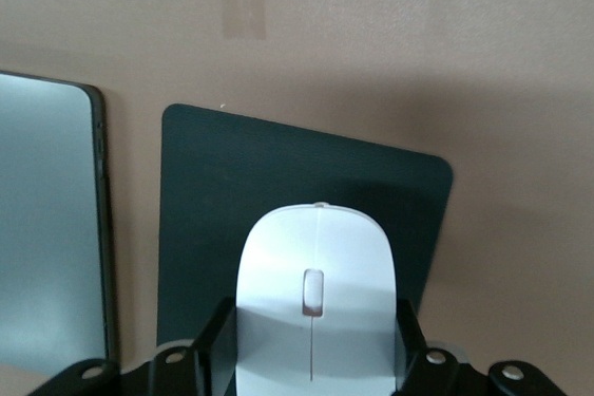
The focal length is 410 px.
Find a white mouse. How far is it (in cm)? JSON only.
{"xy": [314, 281], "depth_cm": 14.2}
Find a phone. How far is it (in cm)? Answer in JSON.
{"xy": [57, 285], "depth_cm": 26.6}
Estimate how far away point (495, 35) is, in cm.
18.9
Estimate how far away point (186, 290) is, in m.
0.260
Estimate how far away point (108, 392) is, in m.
0.104
